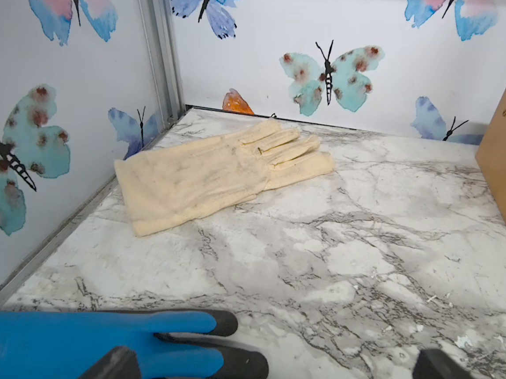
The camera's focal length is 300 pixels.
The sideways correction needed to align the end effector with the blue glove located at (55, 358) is 12.6 centimeters left.
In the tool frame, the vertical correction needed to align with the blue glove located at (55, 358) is 6.7 centimeters down.
